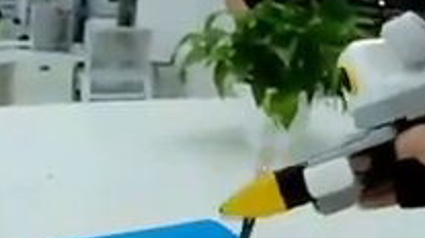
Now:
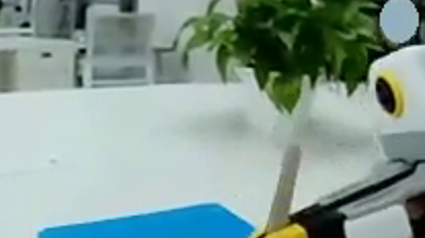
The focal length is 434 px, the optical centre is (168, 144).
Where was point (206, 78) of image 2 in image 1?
[204, 94]
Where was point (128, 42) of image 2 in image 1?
[126, 56]
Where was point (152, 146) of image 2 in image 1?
[150, 162]
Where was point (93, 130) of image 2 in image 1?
[91, 145]
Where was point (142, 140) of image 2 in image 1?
[140, 155]
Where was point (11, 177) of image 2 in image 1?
[8, 191]
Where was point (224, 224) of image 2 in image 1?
out of view
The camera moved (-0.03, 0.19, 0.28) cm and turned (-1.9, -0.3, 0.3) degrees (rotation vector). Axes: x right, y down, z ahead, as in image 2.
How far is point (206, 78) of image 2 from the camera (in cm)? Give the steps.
Match in image 1: (204, 94)
Lens distortion: small
Without the rotation = (204, 94) rotated by (1.9, 0.3, -0.3) degrees = (206, 79)
Shift in y = 79 − 78 = 1 px, too small to triangulate
Depth by eye ≈ 286.3 cm
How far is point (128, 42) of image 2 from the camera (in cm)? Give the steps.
Match in image 1: (126, 56)
Lens distortion: small
Without the rotation = (126, 56) rotated by (1.9, 0.3, -0.3) degrees = (127, 41)
Shift in x = 127 − 128 = -1 px, too small to triangulate
Depth by eye ≈ 305.0 cm
